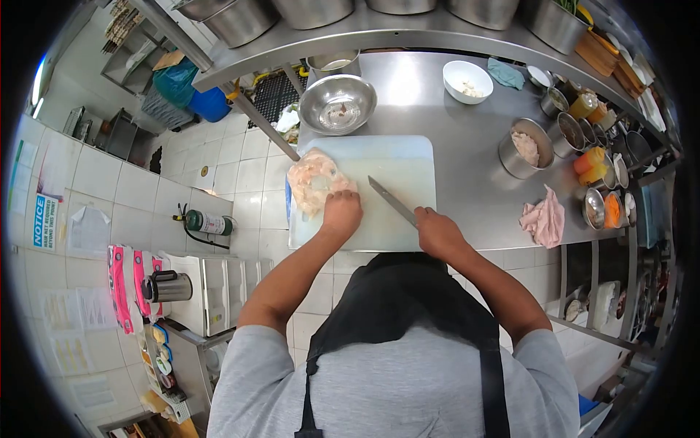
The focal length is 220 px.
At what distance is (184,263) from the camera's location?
0.873 m

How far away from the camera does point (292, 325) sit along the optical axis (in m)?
1.439

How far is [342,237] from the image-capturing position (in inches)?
19.88

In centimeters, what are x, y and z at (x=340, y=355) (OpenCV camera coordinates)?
(-0.9, 16.2, 22.1)

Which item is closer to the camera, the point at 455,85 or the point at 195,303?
the point at 455,85

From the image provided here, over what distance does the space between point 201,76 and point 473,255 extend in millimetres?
607

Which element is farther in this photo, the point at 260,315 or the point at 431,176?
the point at 431,176

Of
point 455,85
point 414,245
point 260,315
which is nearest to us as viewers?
point 260,315

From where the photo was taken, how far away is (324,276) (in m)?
1.629

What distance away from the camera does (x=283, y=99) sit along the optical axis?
1.802m

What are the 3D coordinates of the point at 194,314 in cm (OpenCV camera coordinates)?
(-75.7, 48.9, 82.4)

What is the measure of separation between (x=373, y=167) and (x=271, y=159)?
4.302ft

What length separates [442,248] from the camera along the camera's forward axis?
0.406m

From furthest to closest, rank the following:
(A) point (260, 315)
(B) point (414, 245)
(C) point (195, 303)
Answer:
(C) point (195, 303) → (B) point (414, 245) → (A) point (260, 315)

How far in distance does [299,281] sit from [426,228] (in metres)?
0.269

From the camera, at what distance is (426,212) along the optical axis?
478 millimetres

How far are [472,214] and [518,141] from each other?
0.966ft

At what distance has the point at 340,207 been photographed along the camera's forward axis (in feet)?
1.702

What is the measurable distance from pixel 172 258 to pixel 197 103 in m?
1.615

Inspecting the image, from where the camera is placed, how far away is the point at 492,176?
582 mm

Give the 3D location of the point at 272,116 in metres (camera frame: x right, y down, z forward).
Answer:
(-0.674, -0.870, 1.778)

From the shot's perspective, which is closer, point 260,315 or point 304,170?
point 260,315

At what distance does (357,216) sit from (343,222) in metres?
0.044
